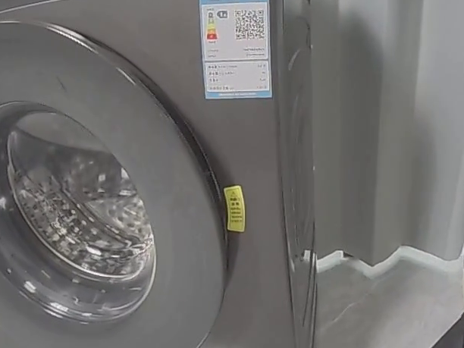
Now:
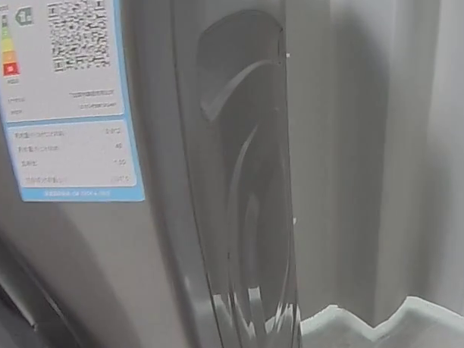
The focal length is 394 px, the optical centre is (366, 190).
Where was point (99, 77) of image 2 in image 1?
[258, 42]
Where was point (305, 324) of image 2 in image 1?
[319, 264]
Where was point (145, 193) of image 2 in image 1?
[272, 94]
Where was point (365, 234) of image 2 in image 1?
[365, 189]
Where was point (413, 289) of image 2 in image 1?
[405, 238]
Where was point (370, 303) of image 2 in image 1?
[369, 245]
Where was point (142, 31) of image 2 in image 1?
[277, 25]
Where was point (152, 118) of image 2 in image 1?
[278, 61]
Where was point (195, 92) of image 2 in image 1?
[287, 55]
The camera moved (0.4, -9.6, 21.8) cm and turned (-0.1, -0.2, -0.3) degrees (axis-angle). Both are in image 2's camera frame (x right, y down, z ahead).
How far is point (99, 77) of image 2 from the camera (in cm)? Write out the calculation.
Same point in image 1: (258, 42)
Lens distortion: too large to triangulate
Estimated depth ~ 13.1 cm
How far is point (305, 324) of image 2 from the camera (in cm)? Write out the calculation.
Same point in image 1: (319, 264)
Lens distortion: too large to triangulate
Estimated depth ~ 89.4 cm
